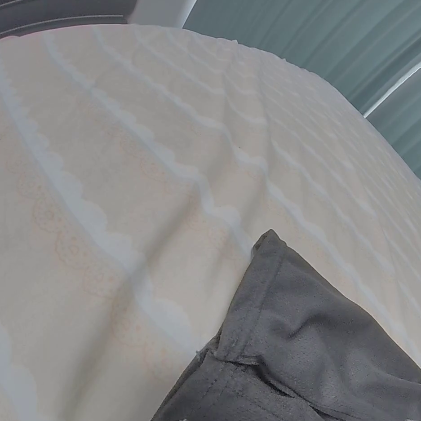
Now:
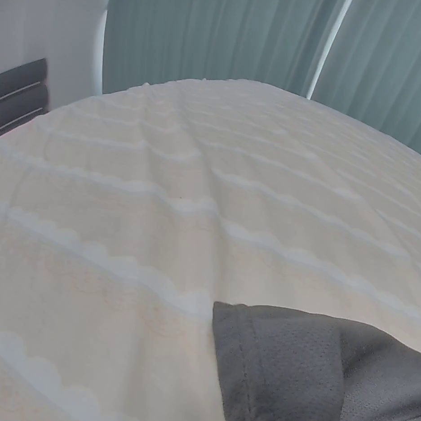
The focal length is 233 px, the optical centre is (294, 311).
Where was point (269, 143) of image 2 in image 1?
[319, 140]
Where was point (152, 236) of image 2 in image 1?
[213, 163]
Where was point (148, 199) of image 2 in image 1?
[217, 137]
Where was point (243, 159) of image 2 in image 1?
[295, 142]
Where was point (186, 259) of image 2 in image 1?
[233, 191]
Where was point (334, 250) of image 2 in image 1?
[340, 239]
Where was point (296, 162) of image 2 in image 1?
[335, 165]
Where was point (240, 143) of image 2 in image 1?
[296, 129]
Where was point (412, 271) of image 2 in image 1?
[392, 284]
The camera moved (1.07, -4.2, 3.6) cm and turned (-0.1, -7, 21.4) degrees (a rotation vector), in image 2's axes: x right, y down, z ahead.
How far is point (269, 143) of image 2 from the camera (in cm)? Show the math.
Match in image 1: (319, 140)
Lens distortion: too large to triangulate
Estimated depth: about 30.2 cm
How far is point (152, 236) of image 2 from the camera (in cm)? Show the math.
Match in image 1: (213, 163)
Lens distortion: too large to triangulate
Estimated depth: about 14.2 cm
